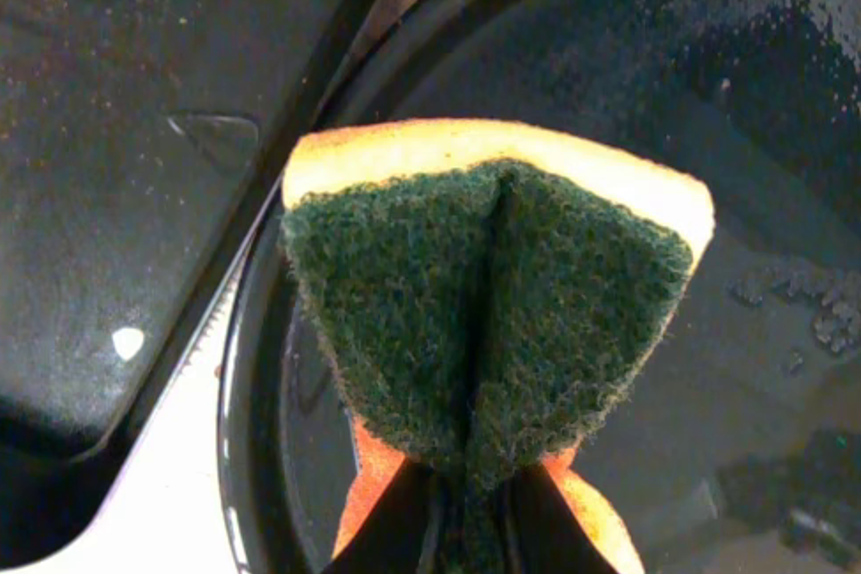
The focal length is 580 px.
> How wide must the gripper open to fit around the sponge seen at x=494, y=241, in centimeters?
4.9 cm
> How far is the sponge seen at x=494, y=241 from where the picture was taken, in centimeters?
7.3 cm
